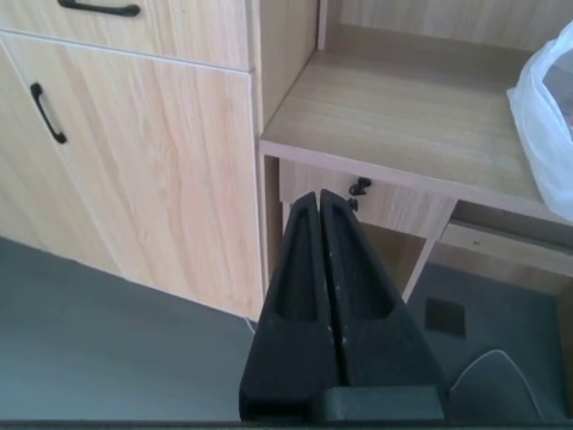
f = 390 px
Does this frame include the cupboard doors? Yes
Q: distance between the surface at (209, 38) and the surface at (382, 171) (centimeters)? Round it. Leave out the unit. 28
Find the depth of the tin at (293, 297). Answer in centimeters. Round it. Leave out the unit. Not in the image
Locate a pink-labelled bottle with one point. Pink-labelled bottle not visible
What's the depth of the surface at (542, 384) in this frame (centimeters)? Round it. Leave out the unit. 94
